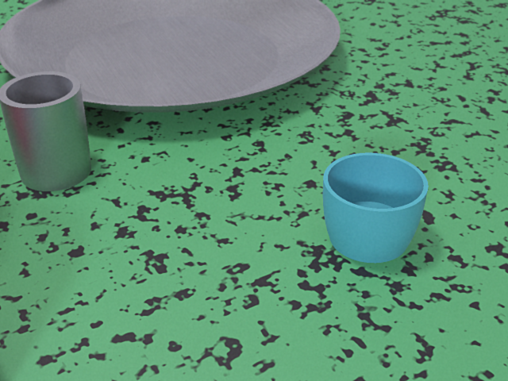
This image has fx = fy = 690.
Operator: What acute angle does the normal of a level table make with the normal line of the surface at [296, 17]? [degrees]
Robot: 27 deg.
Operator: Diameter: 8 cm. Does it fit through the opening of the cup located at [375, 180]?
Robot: No.
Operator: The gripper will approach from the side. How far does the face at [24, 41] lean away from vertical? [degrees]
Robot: 61 deg.
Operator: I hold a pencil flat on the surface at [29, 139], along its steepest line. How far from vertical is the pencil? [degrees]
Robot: 1 deg.
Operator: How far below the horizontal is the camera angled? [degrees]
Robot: 35 deg.
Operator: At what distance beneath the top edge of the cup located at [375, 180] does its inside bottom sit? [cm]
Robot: 3 cm.
